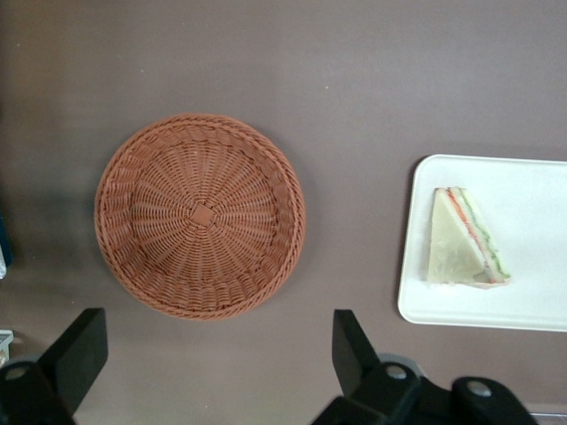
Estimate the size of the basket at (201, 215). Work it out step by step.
True size ≈ 29.2 cm
Edges: (94, 217), (304, 217)
Apparent size = 304 - 94 = 210 px
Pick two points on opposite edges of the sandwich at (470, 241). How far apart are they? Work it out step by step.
True size ≈ 11.9 cm
Edges: (467, 283), (474, 203)
Apparent size = √((474 - 467)² + (283 - 203)²) = 80 px
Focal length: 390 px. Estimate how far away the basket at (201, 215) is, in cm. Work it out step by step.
Distance from the camera = focal length × true size / apparent size = 390 × 29.2 / 210 = 54.2 cm
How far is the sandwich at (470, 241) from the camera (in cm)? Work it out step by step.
Distance from the camera = focal length × true size / apparent size = 390 × 11.9 / 80 = 58.0 cm
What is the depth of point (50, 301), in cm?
61.7
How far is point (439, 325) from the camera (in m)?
0.613
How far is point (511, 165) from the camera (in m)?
0.566
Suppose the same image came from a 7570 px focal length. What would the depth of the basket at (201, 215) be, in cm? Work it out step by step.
Distance from the camera = focal length × true size / apparent size = 7570 × 29.2 / 210 = 1052.6 cm
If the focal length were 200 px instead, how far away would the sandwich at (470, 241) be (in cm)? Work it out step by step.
Distance from the camera = focal length × true size / apparent size = 200 × 11.9 / 80 = 29.8 cm
